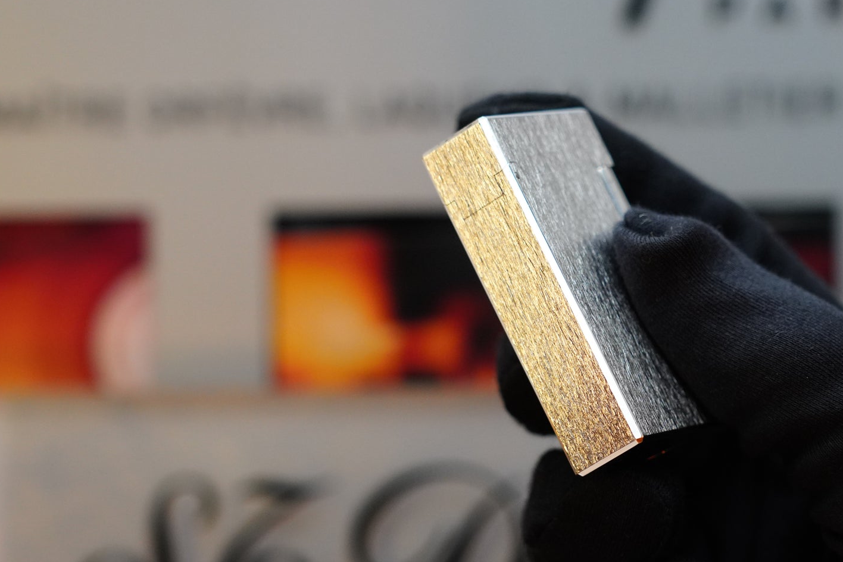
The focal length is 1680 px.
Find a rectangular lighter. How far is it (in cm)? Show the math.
Pixel: (559, 277)
Edge pixels: (492, 116), (627, 448)
Size in pixels = sqrt((627 - 492)^2 + (448 - 116)^2) = 358 px
True size: about 5.4 cm
Depth = focal length * true size / size in pixels = 1680 * 5.4 / 358 = 25.3 cm
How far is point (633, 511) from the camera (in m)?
0.263
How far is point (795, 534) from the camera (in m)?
0.301
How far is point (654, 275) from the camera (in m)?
0.257
